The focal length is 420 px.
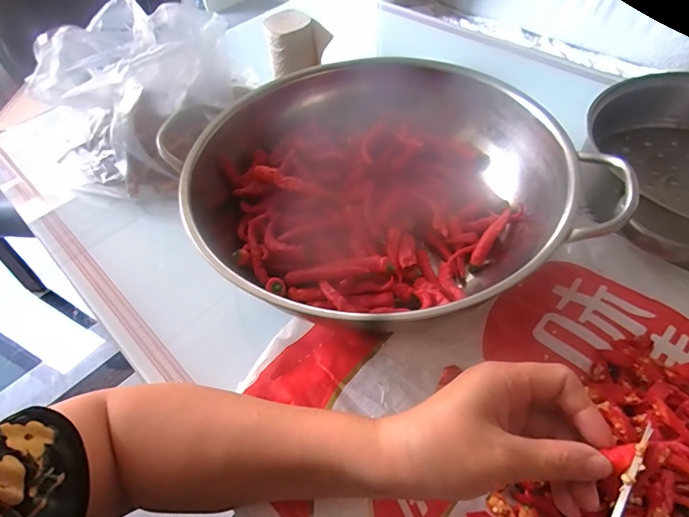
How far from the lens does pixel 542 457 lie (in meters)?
0.220

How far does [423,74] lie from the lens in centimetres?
50.8

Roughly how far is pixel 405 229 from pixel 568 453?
0.832 feet

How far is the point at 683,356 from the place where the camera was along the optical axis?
1.123 feet

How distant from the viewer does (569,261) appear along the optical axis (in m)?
0.408

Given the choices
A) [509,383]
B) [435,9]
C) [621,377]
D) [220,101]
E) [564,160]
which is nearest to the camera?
[509,383]

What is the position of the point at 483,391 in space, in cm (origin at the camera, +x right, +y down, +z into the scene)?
(7.9, 7.6, 23.7)

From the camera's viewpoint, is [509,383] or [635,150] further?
[635,150]

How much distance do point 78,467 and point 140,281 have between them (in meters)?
0.449

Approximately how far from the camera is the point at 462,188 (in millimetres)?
459

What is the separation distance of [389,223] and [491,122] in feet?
0.594

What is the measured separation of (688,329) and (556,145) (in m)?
0.196

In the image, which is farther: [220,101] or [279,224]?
[220,101]

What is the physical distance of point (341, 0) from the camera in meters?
1.456

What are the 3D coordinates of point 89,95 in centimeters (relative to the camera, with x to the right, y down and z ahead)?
(-26.6, -17.0, 43.3)

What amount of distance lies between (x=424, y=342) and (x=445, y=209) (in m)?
0.152

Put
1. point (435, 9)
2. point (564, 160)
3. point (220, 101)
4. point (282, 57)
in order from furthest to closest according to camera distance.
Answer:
point (435, 9), point (282, 57), point (220, 101), point (564, 160)

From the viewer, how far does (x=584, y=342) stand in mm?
353

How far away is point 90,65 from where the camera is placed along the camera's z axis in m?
0.412

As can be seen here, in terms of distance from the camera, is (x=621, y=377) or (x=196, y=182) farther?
(x=196, y=182)

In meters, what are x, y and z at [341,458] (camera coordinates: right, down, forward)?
(-0.002, 0.116, 0.242)

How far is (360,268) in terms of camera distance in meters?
0.387

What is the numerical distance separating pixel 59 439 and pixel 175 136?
35.8 centimetres
